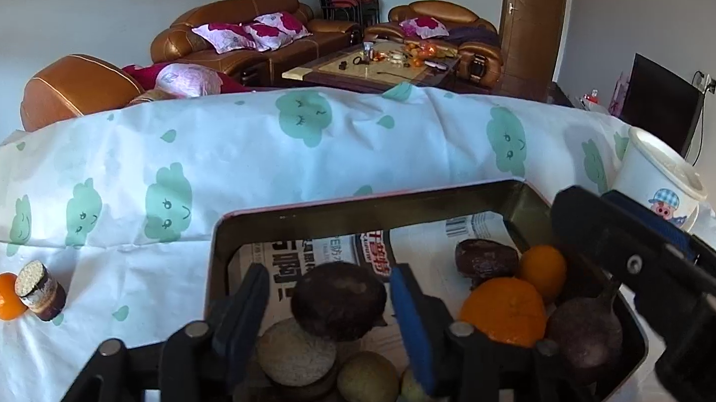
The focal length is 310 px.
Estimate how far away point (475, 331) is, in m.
0.072
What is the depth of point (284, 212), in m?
0.160
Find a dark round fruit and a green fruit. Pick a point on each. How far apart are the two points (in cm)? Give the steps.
Dark round fruit: at (338, 299), depth ≈ 10.6 cm
Green fruit: at (366, 380), depth ≈ 10.6 cm
Difference in the image plane ≈ 3.9 cm
Depth difference = 10.6 − 10.6 = 0.0 cm
Straight-line distance = √(difference in the image plane² + depth difference²) = √(3.9² + 0.0²) = 3.9 cm
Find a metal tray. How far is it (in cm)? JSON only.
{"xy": [366, 204], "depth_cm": 17.0}
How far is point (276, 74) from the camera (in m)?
2.123
